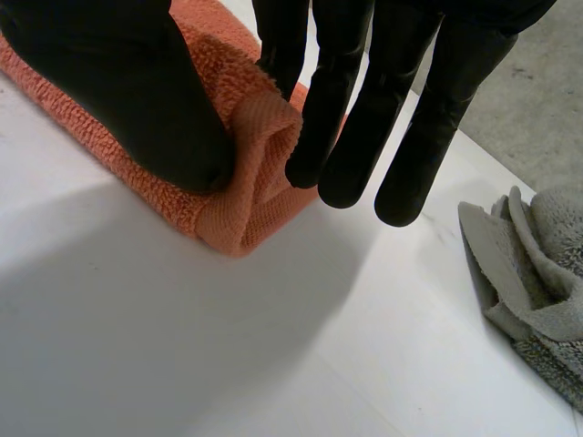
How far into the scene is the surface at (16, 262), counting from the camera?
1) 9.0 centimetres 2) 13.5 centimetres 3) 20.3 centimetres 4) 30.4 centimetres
1)
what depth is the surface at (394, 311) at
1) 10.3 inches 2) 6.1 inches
2)
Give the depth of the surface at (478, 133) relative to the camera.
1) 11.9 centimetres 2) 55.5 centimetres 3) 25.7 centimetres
2)
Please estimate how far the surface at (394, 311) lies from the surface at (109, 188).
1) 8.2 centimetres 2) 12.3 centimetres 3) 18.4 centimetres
2)
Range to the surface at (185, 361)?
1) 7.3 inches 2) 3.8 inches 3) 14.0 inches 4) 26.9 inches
2)
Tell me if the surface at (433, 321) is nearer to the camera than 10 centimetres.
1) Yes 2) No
2)
